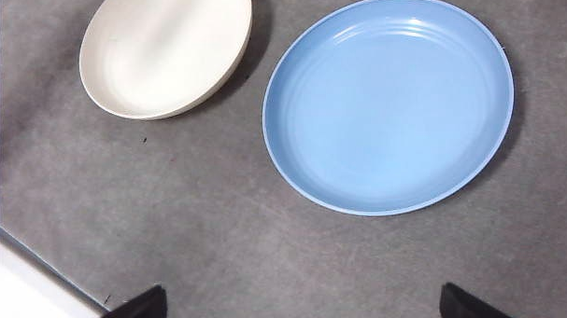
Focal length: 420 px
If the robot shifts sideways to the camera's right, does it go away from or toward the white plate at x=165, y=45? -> Away from.
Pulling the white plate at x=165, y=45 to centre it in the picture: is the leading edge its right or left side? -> Right.
